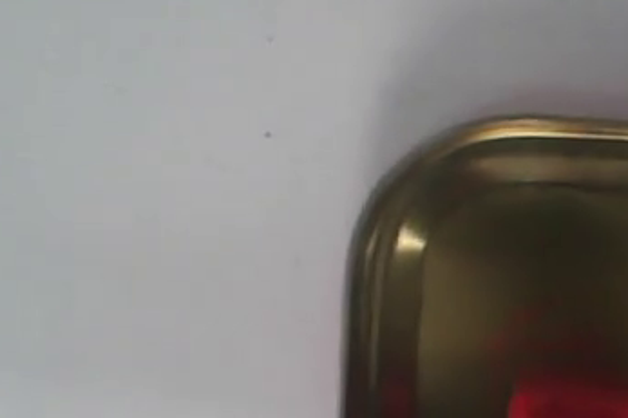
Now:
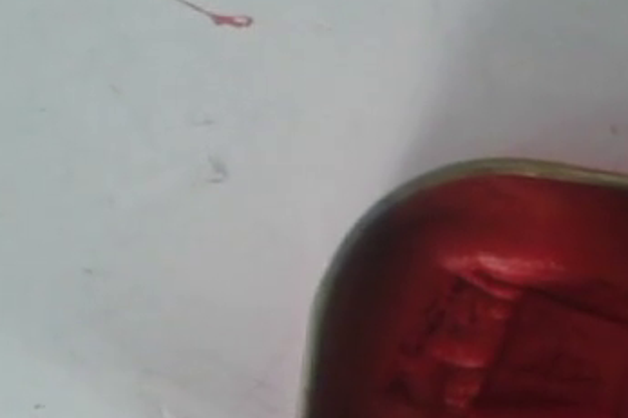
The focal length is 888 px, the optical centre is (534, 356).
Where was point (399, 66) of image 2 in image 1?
out of view
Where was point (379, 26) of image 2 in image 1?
out of view
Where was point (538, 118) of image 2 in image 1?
out of view
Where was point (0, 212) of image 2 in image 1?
out of view
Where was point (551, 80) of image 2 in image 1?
out of view
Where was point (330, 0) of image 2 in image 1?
out of view
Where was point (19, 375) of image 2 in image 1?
out of view
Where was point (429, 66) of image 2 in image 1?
out of view
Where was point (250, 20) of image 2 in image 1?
out of view
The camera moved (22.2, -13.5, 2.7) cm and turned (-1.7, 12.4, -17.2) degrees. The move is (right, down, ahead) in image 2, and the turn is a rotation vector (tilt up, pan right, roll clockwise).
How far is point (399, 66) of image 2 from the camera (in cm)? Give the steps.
Match in image 1: out of view, so can't triangulate
Depth ≈ 12.3 cm
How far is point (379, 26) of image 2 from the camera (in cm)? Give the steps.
Match in image 1: out of view, so can't triangulate
Depth ≈ 12.2 cm
